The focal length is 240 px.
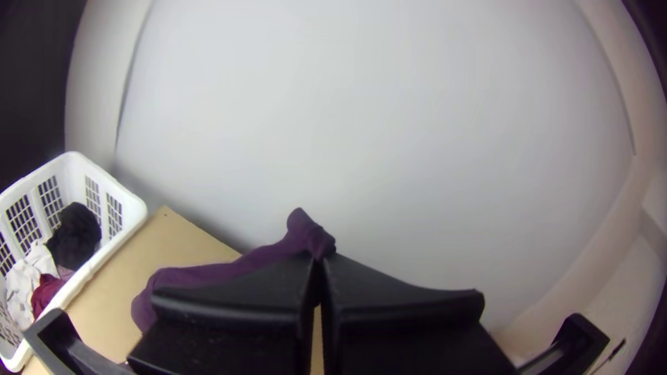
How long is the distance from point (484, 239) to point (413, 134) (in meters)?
0.395

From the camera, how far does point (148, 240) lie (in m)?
0.424

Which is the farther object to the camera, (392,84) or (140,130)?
(140,130)

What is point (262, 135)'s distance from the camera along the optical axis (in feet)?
1.789

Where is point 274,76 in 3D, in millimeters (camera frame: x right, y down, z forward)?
(-95, -257, 485)

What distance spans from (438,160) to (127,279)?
71.0 cm

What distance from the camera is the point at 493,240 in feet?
1.866

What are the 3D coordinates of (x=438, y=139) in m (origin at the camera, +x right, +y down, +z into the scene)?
(0.277, -0.119, 0.486)

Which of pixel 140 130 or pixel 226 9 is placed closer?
pixel 226 9

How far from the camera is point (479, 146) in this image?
1.554 feet

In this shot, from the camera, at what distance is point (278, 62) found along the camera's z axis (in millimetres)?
471

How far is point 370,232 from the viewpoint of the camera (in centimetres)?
61.1

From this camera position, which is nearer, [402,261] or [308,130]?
[308,130]

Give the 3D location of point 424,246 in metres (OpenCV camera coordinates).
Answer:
(0.298, 0.149, 0.606)

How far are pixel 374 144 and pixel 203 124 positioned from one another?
1.400 feet

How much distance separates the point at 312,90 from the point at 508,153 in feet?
1.697

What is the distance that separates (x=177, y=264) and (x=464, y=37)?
2.651ft

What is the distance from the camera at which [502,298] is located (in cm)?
67.1

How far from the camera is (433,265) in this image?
0.631 metres

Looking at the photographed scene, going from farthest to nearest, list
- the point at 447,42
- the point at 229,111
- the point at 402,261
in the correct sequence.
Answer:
the point at 402,261
the point at 229,111
the point at 447,42

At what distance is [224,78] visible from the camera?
1.633 ft

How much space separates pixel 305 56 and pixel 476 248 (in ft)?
2.277

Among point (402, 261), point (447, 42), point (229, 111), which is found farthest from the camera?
point (402, 261)
